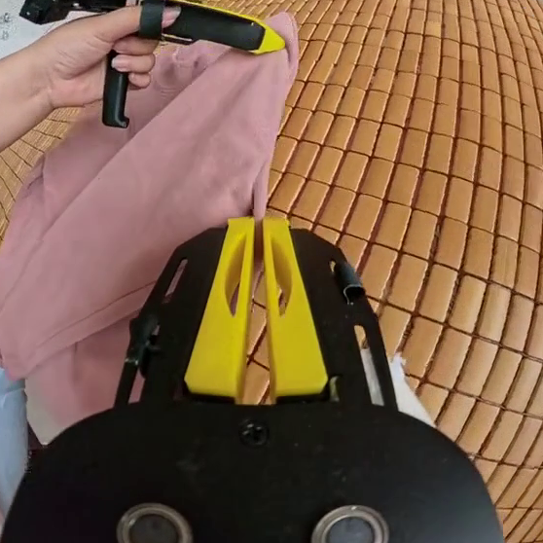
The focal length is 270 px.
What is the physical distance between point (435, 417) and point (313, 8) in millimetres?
498

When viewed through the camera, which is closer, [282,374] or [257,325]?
[282,374]

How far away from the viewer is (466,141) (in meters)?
0.189

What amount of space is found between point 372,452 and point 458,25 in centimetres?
43.5

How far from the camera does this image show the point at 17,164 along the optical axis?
1.458 ft

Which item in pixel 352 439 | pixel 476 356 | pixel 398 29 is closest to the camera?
pixel 352 439

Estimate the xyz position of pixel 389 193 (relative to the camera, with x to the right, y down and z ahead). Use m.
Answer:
(0.097, -0.060, 0.205)

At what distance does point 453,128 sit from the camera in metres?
0.194

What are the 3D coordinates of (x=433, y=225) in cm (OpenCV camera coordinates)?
(12.5, -3.1, 18.9)

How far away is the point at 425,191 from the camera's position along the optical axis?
0.196 m

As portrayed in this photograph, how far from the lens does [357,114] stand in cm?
22.7

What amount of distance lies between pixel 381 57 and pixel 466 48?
0.112m

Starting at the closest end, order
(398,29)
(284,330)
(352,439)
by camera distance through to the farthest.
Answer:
(352,439) < (284,330) < (398,29)

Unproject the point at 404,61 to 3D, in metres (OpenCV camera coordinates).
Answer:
(0.151, -0.219, 0.220)

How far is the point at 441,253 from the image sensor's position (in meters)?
0.182

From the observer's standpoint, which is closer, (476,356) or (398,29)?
(476,356)

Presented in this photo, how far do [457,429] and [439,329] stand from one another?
0.076 meters

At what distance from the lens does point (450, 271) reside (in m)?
0.178

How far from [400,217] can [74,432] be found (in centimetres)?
22.2

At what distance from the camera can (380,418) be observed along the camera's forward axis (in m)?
0.053

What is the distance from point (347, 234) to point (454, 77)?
0.212 meters

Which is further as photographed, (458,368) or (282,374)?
(458,368)

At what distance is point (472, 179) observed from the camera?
0.602 feet
